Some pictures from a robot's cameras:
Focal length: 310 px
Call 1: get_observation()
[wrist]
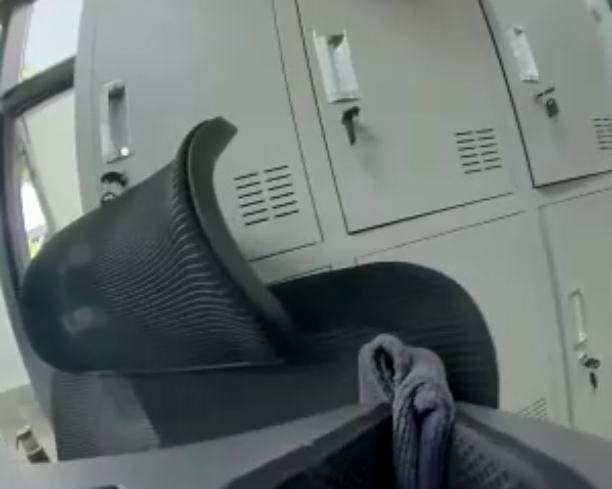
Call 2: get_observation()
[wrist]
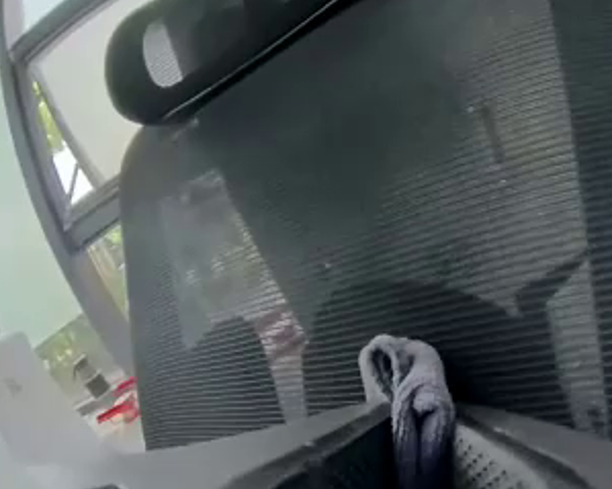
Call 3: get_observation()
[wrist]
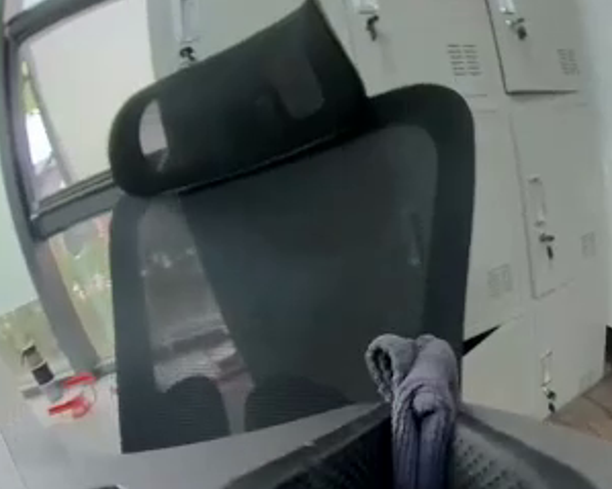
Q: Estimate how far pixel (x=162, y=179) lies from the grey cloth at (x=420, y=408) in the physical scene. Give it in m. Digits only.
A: 0.424
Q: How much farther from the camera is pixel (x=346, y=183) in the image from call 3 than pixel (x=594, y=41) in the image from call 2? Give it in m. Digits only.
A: 0.218
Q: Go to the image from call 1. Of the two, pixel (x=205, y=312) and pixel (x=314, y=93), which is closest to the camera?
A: pixel (x=205, y=312)
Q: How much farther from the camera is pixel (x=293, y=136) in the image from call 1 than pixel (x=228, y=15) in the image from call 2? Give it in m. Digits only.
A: 0.123
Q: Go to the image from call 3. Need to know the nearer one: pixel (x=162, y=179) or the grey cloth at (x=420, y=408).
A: grey cloth at (x=420, y=408)
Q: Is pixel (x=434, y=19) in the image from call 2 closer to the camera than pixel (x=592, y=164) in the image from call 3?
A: Yes
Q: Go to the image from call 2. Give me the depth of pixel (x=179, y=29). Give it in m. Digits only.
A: 0.287
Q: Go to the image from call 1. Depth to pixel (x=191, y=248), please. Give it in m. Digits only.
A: 0.147
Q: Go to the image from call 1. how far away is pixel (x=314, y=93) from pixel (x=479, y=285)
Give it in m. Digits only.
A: 0.343
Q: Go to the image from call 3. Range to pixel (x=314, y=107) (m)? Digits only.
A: 0.303
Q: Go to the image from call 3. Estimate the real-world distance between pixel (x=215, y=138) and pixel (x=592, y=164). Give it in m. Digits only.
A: 0.791
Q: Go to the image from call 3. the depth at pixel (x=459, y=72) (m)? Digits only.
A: 0.485
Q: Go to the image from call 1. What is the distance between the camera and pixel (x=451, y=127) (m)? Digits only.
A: 0.384
